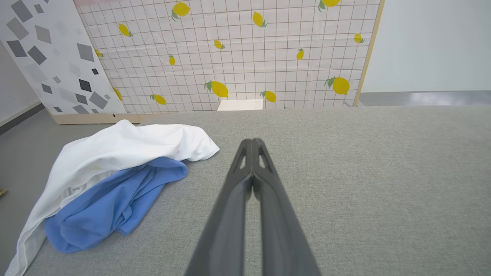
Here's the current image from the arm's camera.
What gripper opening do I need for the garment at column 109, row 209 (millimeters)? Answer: 70 mm
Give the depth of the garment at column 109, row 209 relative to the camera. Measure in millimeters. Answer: 208 mm
